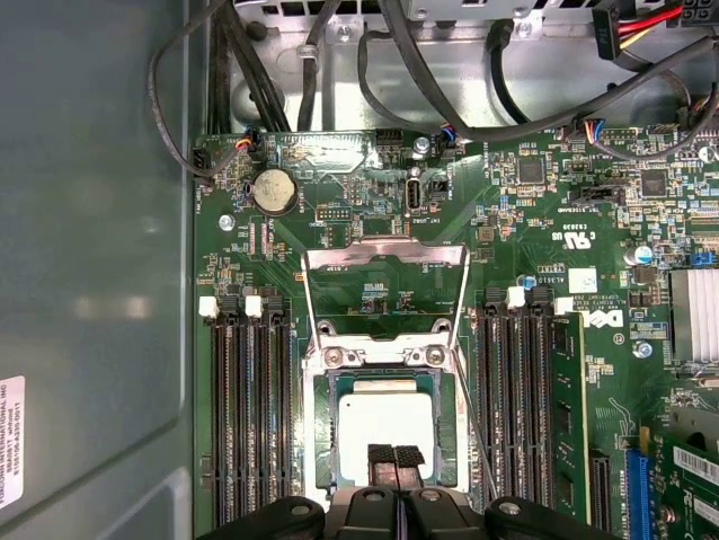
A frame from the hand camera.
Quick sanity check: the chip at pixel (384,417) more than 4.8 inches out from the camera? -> Yep.
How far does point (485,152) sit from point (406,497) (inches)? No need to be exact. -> Approximately 6 inches.
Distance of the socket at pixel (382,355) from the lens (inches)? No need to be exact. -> Approximately 8 inches.
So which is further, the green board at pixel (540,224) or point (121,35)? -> The green board at pixel (540,224).
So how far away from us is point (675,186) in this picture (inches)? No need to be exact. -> Approximately 8 inches.
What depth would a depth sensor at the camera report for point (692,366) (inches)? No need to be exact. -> Approximately 8 inches.
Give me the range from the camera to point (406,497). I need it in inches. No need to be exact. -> Approximately 4 inches.
